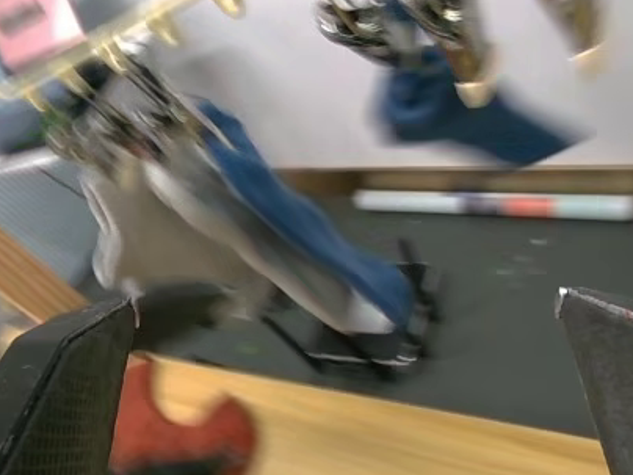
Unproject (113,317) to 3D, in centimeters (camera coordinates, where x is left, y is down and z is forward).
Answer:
(3.1, 1.2, 9.2)

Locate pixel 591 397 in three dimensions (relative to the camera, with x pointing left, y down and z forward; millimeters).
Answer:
(-44, 26, 99)

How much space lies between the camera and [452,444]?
13.86 inches

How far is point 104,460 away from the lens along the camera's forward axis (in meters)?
0.088

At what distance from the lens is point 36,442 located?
0.213 feet

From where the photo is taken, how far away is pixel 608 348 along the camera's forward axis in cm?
9.1

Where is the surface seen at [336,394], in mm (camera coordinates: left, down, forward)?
(-13, 105, 409)

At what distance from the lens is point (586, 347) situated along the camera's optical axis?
9.8 centimetres

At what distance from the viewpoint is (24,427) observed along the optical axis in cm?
6.3

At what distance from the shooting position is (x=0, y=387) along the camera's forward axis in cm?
6.8

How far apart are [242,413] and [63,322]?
0.356 meters

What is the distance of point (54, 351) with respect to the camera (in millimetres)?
73

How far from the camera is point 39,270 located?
1.927 ft
